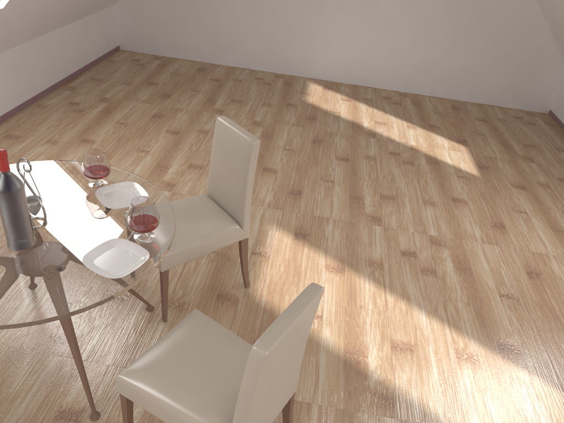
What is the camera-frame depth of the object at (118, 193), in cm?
238.4
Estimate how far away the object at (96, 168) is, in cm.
242.3
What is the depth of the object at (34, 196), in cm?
205.9
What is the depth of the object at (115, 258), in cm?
199.4
